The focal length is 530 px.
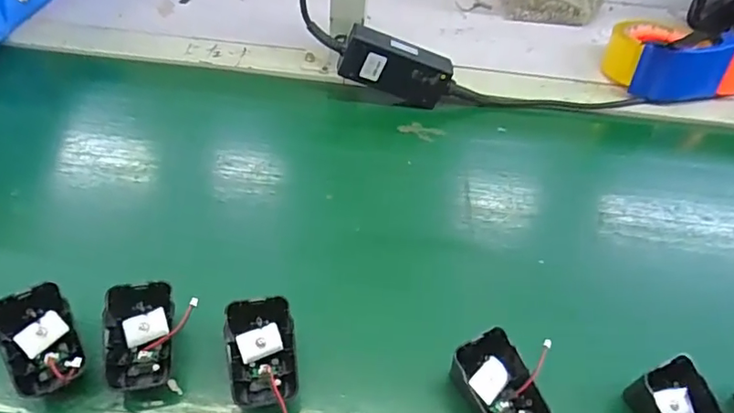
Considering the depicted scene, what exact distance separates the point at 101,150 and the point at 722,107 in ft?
2.338

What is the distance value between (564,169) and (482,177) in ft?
0.306

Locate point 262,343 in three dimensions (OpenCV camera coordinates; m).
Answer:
(-0.072, 0.093, 0.364)

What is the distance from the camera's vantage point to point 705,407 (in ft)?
1.164

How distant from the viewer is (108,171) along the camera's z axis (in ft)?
1.632

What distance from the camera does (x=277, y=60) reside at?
627 mm

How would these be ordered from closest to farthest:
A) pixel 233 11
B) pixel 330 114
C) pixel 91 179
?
pixel 91 179, pixel 330 114, pixel 233 11

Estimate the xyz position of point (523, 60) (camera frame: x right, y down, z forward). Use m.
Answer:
(0.200, -0.186, 0.679)

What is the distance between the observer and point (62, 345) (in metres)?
0.359

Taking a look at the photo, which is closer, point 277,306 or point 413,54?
point 277,306

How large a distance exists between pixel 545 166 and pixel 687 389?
308 mm

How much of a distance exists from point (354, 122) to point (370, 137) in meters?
0.026

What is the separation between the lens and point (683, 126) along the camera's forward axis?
667 mm

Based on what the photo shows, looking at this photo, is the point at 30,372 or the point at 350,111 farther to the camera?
the point at 350,111

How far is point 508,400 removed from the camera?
35.6cm

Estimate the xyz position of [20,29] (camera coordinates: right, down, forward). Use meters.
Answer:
(-0.406, -0.207, 0.623)

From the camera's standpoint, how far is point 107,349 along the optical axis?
0.348 metres

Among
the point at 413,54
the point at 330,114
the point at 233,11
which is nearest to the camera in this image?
the point at 413,54

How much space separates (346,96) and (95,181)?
29.4 cm

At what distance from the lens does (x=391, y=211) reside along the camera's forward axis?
66.9cm

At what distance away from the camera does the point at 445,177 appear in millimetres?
656

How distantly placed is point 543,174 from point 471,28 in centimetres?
23.4

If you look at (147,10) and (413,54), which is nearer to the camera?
(413,54)
